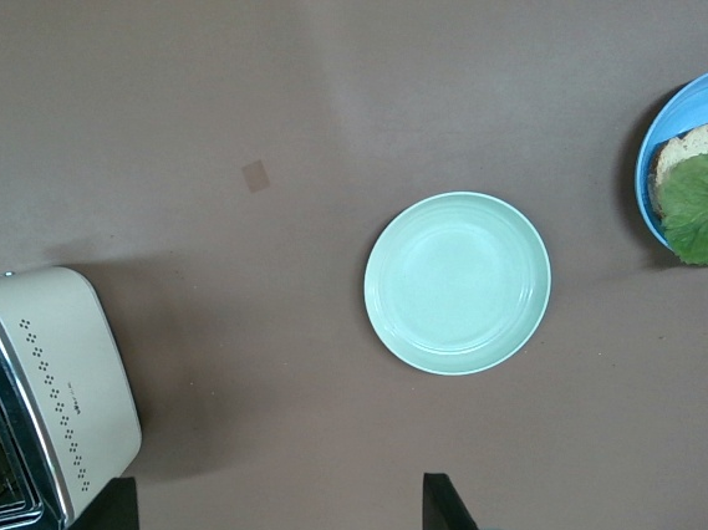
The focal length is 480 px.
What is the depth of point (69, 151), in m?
0.525
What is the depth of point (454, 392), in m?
0.563
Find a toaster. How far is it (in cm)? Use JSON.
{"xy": [15, 355], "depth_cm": 39.1}
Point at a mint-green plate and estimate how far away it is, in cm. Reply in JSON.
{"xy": [457, 273], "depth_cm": 52.8}
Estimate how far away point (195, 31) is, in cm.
49.7
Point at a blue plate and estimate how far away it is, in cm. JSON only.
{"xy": [684, 112], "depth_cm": 48.9}
